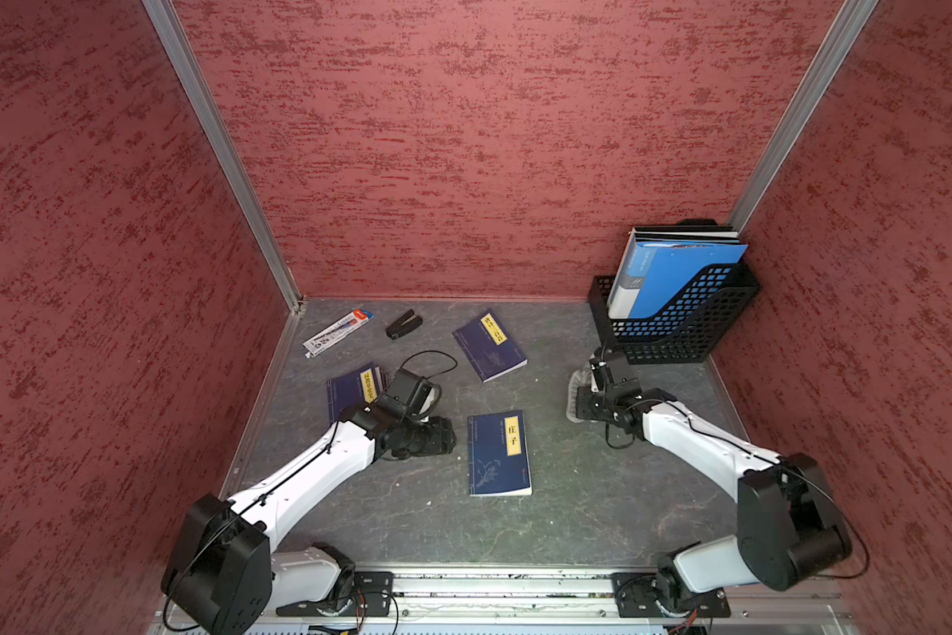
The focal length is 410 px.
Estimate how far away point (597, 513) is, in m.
0.855
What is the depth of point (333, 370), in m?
1.079
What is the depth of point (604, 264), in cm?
115.7
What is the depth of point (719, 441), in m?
0.527
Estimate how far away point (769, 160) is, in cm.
90.9
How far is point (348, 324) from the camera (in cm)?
116.2
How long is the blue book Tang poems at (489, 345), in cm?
18.8
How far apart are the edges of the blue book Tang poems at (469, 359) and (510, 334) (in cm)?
12.9
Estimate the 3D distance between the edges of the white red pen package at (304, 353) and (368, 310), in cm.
20.9
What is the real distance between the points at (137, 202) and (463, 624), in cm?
91.3
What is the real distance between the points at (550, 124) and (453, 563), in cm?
90.4
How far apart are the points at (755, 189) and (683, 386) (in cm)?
49.2
